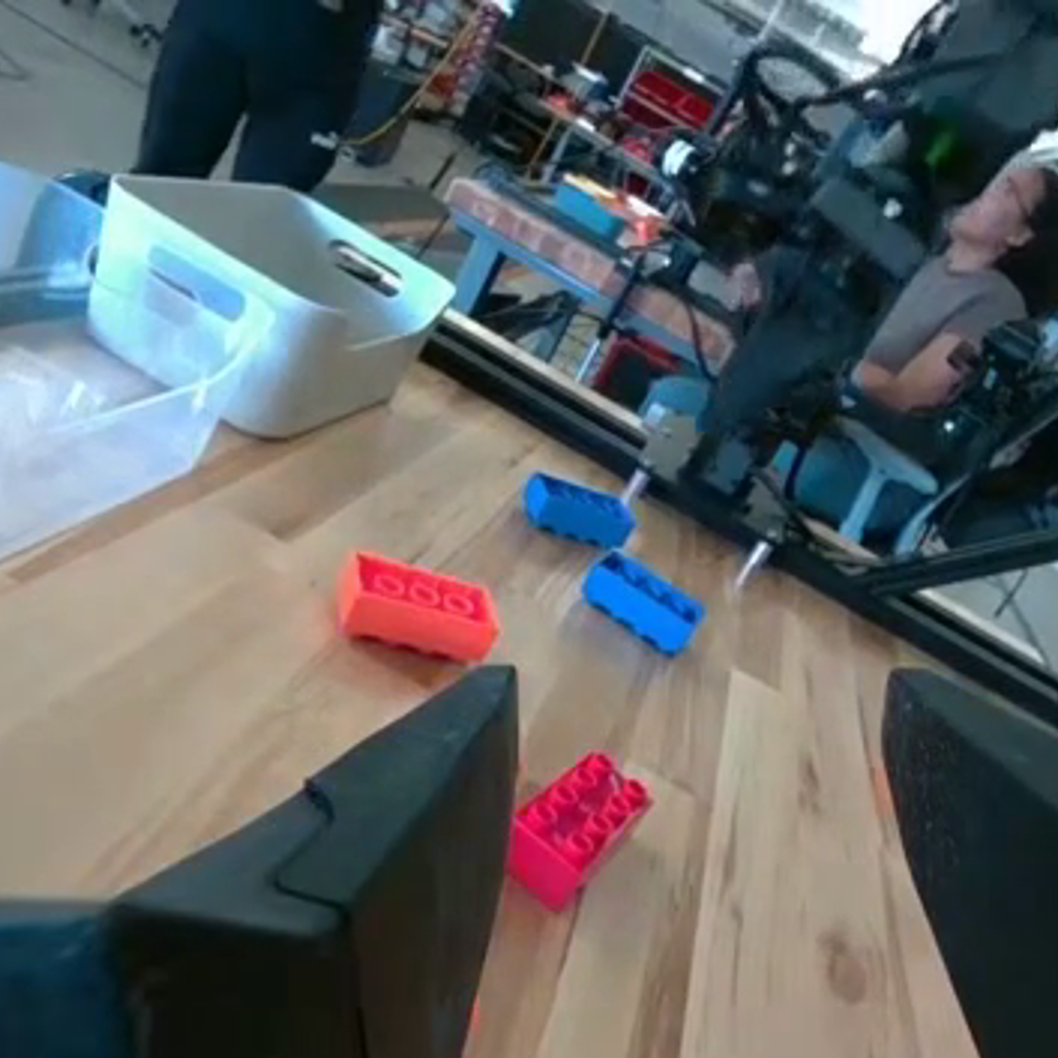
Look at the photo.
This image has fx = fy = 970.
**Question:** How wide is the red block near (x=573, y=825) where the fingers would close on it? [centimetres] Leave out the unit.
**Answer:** 3.2

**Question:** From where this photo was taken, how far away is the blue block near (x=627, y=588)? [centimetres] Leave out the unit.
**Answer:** 53.3

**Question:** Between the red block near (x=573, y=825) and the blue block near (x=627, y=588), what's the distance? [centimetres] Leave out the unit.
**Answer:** 20.7

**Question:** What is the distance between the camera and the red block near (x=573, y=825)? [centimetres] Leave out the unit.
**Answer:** 34.1

